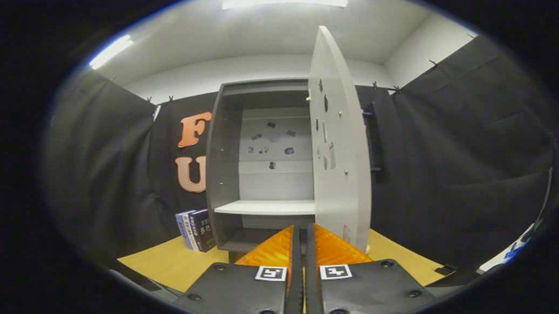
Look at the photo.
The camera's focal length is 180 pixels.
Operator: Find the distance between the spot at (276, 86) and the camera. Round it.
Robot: The spot at (276, 86) sits about 0.74 metres away.
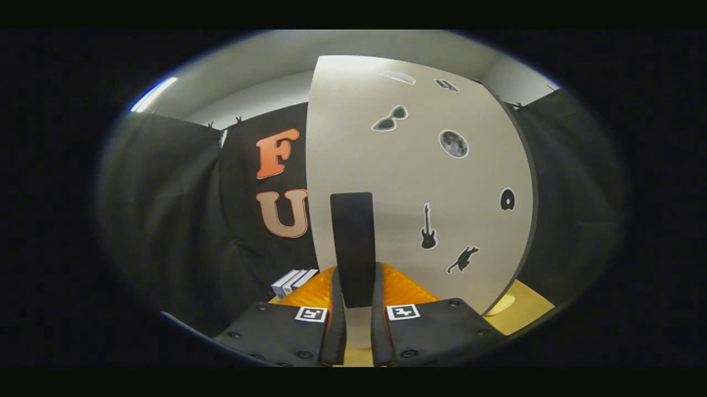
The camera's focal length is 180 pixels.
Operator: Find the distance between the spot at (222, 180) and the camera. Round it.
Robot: The spot at (222, 180) sits about 0.96 metres away.
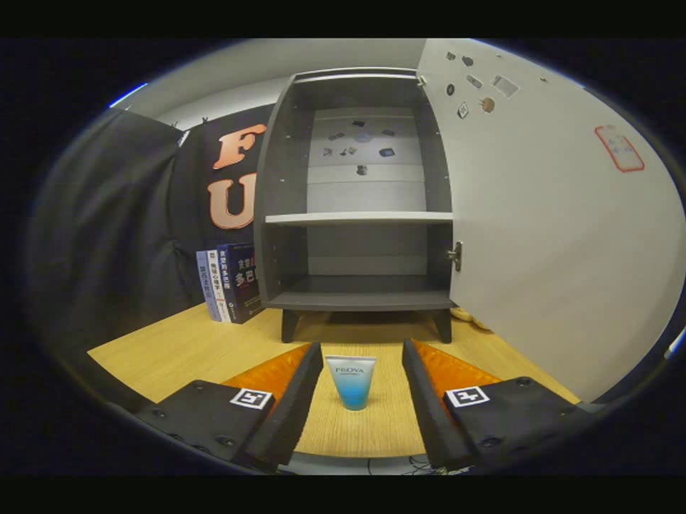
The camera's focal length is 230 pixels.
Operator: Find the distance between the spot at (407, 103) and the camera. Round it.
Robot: The spot at (407, 103) sits about 0.64 metres away.
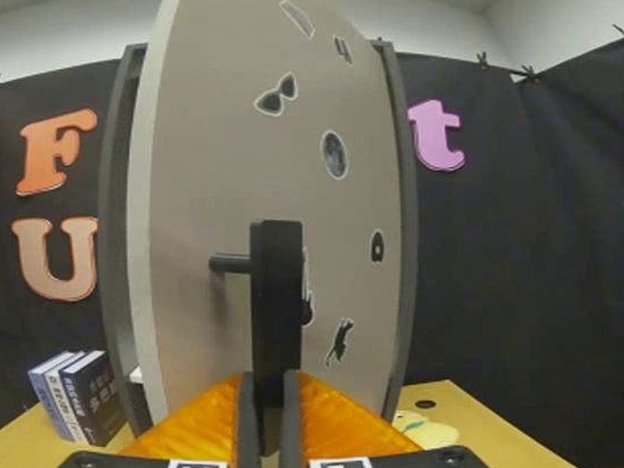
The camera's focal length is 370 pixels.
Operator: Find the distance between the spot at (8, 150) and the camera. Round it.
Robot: The spot at (8, 150) sits about 0.87 metres away.
